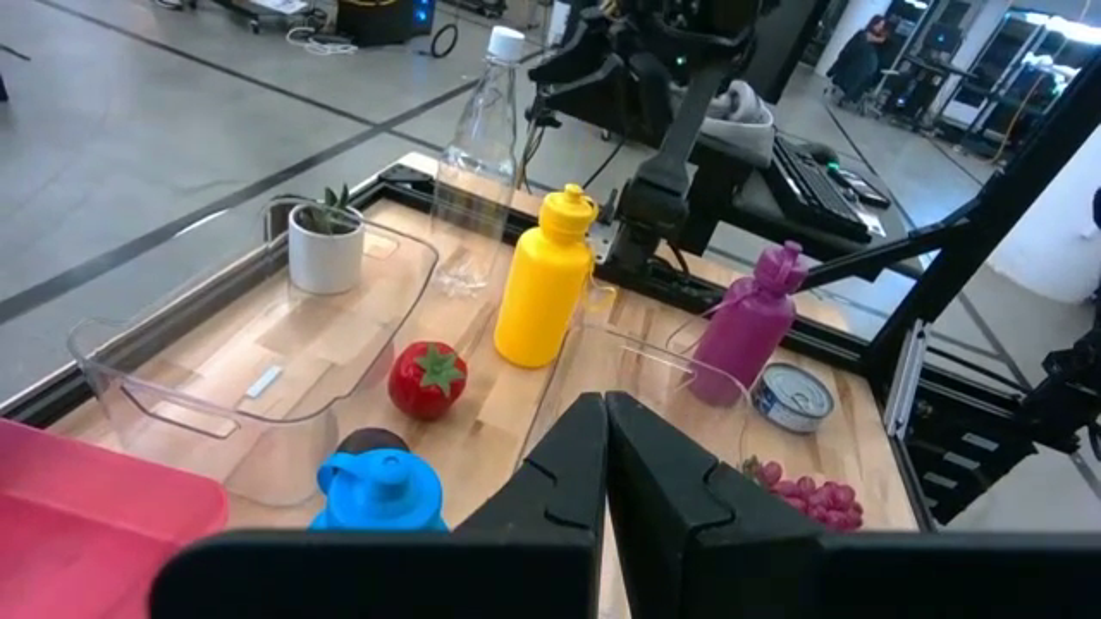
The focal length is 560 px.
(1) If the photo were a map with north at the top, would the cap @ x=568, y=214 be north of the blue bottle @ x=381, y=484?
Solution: yes
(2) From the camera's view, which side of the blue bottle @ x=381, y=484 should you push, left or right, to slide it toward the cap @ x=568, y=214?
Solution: left
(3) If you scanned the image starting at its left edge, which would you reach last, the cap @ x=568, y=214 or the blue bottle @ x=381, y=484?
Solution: the cap
